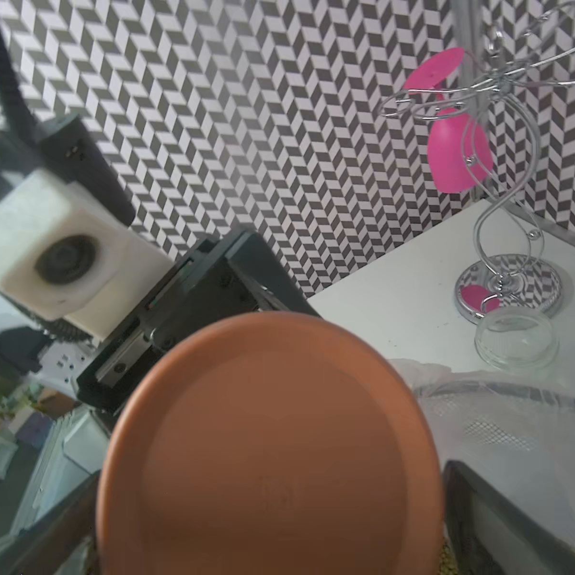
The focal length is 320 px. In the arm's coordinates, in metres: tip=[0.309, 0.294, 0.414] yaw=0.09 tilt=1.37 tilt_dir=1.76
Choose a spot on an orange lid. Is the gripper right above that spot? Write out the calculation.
Orange lid: pixel (269, 448)
Spot straight below the gripper: (268, 485)
Gap right in the picture ~ 0.010 m
Gap up in the picture ~ -0.001 m
Picture right, in the arm's axes = (cos(yaw), sin(yaw)) = (cos(0.09), sin(0.09)) = (0.996, 0.090)
Picture up, in the arm's axes = (-sin(yaw), cos(yaw)) = (-0.090, 0.996)
Move = gap right * picture right + gap up * picture up = 0.010 * (0.996, 0.090) + (-0.001) * (-0.090, 0.996) = (0.010, 0.000) m
Goal = tip + move = (0.309, 0.294) + (0.010, 0.000) = (0.319, 0.294) m
Distance to move = sqrt(0.010**2 + 0.000**2) = 0.010 m
Lined up (within 0.02 m)? 0.010 < 0.02, so yes
